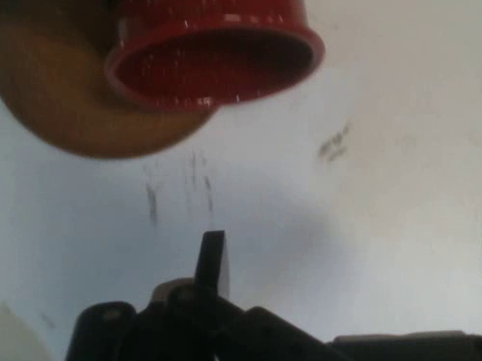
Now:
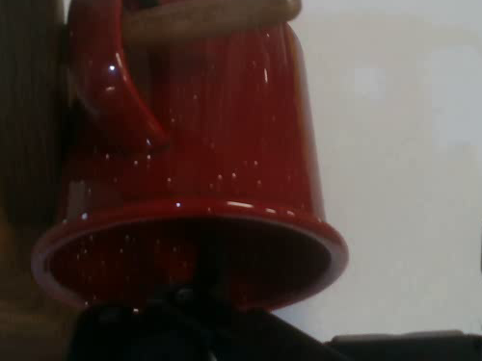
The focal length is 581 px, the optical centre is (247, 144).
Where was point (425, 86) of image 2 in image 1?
out of view
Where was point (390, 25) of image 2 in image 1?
out of view
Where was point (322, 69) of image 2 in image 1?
out of view
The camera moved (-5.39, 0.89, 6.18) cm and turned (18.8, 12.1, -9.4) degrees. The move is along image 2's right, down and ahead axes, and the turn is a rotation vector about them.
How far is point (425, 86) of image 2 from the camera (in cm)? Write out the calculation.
Match in image 1: out of view, so can't triangulate
Depth ≈ 37.3 cm
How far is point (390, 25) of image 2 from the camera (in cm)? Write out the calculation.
Match in image 1: out of view, so can't triangulate
Depth ≈ 38.9 cm
